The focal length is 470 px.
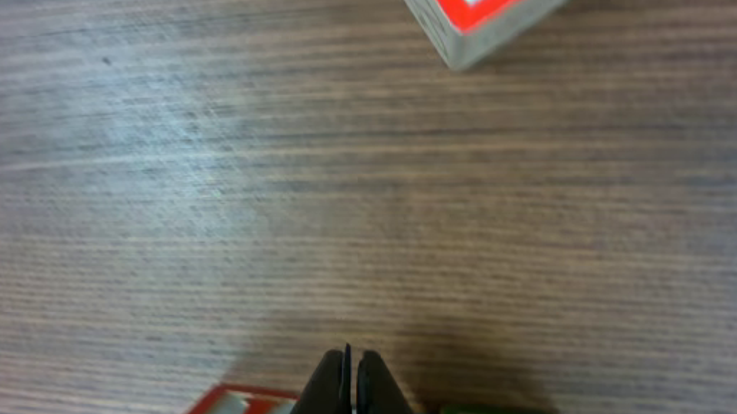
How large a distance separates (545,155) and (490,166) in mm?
13

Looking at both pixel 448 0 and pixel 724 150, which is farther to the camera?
pixel 724 150

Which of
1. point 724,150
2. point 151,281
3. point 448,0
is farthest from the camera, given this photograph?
point 151,281

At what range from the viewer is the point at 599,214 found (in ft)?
0.359

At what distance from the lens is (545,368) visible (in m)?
0.114

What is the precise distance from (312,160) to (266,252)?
0.027 m

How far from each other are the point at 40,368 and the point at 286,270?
0.083m

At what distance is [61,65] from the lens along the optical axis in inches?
4.98

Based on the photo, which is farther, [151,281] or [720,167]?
[151,281]

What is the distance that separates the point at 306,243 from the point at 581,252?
6.6cm

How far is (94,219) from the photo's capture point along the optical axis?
12.8cm

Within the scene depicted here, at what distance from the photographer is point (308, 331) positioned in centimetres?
12.1

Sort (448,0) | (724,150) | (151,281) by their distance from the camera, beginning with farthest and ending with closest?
(151,281) > (724,150) > (448,0)

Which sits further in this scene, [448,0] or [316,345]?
[316,345]

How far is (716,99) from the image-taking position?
104mm

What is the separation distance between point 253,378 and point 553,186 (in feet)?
0.299

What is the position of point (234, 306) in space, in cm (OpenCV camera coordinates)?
(-3.6, 2.7, 12.4)

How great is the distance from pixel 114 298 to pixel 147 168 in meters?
0.038

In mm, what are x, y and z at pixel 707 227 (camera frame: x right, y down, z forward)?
(76, 5, 106)

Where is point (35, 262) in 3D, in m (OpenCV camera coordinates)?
(-0.097, 0.016, 0.132)

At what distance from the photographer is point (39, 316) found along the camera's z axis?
5.24 inches

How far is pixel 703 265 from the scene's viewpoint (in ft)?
0.351

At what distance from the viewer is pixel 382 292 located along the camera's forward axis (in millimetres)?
118
